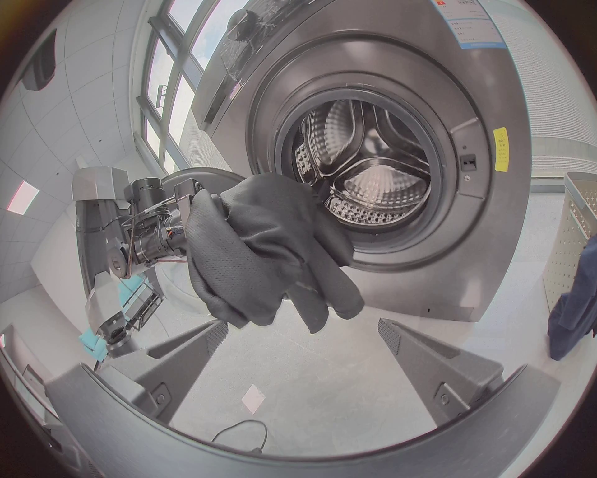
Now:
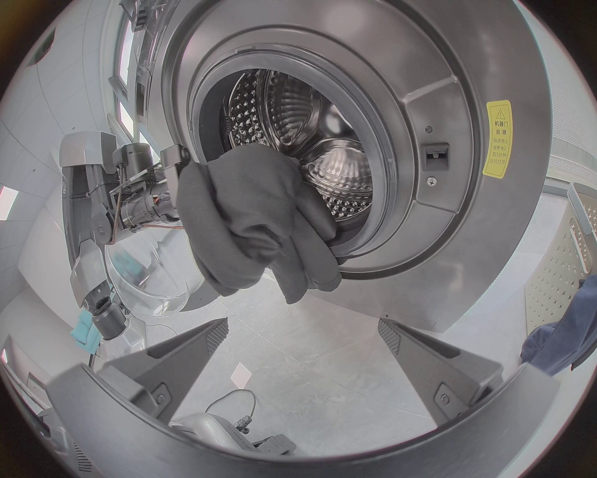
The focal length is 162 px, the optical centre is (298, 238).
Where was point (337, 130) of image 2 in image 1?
[373, 151]
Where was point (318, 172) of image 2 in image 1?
[354, 189]
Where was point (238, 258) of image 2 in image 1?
moved
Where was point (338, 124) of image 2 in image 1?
[374, 146]
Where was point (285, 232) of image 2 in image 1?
moved
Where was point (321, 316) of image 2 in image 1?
[361, 322]
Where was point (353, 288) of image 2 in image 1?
[401, 284]
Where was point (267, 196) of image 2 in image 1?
moved
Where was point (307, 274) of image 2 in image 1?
moved
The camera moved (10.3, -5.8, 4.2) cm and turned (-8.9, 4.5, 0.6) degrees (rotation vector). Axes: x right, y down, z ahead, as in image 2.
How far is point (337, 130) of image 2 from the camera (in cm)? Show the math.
Same point in image 1: (373, 151)
Lens distortion: too large to triangulate
Estimated depth ~ 36.4 cm
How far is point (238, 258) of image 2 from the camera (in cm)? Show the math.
Same point in image 1: it moved, so can't triangulate
Estimated depth ~ 14.3 cm
